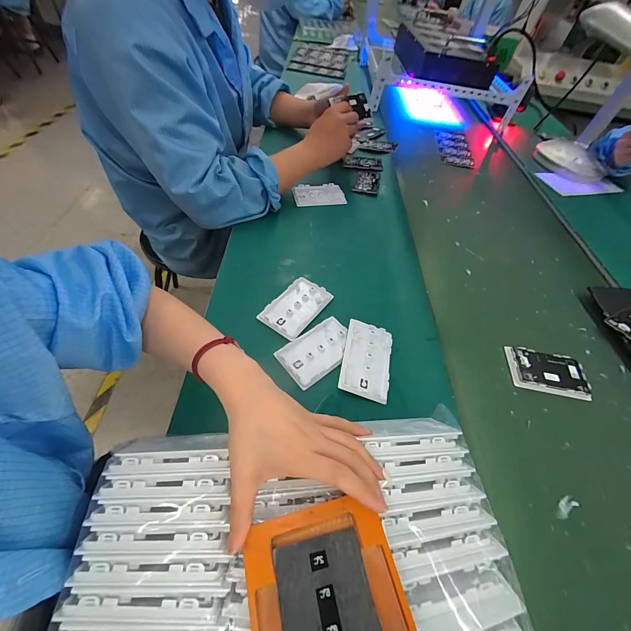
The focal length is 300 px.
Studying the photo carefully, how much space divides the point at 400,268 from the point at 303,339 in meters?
0.21

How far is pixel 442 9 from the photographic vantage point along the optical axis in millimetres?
1321

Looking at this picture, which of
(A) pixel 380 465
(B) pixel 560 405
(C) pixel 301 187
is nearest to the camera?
(A) pixel 380 465

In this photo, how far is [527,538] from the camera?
30.1cm

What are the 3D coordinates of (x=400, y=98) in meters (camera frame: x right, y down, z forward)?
(0.225, -0.576, 0.795)

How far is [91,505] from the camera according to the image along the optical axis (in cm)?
23.6

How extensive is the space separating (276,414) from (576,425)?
1.231 feet

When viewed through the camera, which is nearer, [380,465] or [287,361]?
[380,465]

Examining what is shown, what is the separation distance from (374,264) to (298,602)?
0.43m

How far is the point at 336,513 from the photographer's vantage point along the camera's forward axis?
24.5 cm

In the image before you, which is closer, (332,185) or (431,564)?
(431,564)

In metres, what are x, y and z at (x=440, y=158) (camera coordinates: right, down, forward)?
(0.311, -0.389, 0.743)

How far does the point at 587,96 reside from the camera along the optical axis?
104.1 cm

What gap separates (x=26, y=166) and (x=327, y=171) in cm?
154.7

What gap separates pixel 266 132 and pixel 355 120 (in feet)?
0.92

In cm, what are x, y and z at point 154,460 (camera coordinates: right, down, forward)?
(-14.0, 12.6, 26.0)

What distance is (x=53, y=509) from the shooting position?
8.62 inches

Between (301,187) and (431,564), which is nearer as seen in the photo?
(431,564)

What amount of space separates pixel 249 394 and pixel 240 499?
7.9 centimetres

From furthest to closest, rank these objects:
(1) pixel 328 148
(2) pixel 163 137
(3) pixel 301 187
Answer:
(3) pixel 301 187 → (1) pixel 328 148 → (2) pixel 163 137

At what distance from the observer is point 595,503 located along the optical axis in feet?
1.05

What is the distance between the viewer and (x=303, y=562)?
0.738ft

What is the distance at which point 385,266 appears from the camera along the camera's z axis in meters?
0.50
